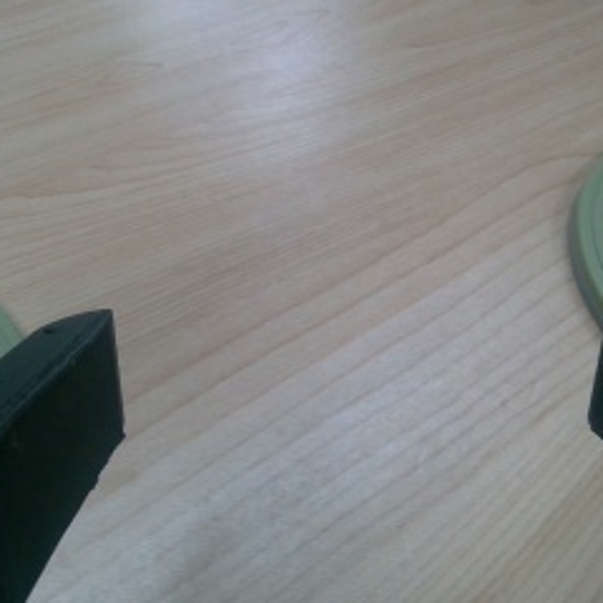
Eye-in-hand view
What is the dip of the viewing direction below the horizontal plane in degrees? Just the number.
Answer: 56
